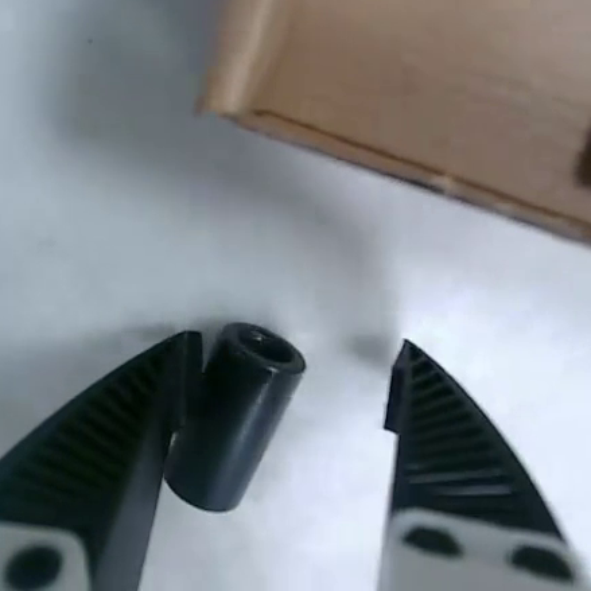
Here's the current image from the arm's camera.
[request] What's the actual width across the short black cylindrical sleeve?
[reply] about 0.7 inches
[request] Roughly how long would you say the short black cylindrical sleeve is?
[reply] about 1.6 inches
